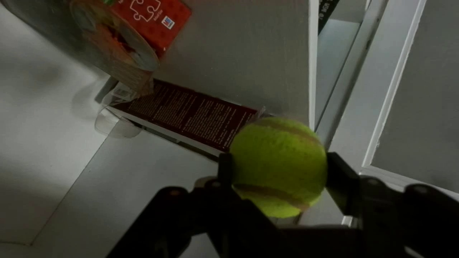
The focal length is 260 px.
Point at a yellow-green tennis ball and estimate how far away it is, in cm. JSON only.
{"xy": [276, 148], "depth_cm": 14.4}
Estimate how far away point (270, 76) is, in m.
0.30
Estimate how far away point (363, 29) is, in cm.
49.9
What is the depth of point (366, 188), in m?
0.12
